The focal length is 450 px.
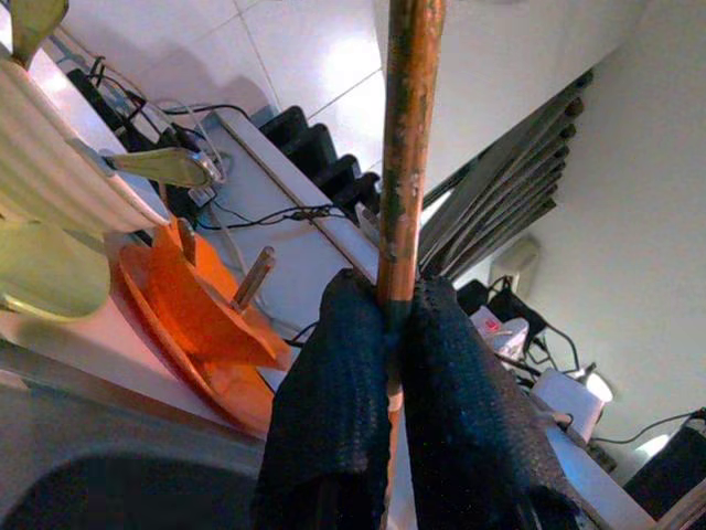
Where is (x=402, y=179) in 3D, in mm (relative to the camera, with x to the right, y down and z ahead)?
(8, -13, 73)

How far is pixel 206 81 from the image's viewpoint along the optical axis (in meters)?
0.816

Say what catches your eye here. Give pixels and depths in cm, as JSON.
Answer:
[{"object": "brown stick", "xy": [405, 134], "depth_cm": 7.1}]

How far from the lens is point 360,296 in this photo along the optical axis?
8.2 cm

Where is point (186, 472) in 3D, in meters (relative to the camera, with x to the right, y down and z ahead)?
(-0.101, 0.127, 0.267)

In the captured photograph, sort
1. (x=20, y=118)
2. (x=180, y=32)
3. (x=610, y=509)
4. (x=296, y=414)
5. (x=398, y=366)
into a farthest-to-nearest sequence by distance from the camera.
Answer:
1. (x=180, y=32)
2. (x=610, y=509)
3. (x=20, y=118)
4. (x=398, y=366)
5. (x=296, y=414)

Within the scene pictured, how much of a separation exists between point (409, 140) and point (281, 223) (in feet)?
2.057

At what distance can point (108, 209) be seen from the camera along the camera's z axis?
223 millimetres

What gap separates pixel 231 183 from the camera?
0.767 metres

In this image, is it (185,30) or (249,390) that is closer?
(249,390)

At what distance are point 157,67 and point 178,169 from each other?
693 millimetres

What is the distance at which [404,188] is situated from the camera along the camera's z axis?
2.90 inches

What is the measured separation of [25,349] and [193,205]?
1.734 feet

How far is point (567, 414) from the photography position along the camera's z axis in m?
0.443

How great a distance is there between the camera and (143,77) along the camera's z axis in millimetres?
747

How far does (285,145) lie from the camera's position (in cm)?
83.7

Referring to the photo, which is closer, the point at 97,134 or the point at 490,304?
the point at 97,134
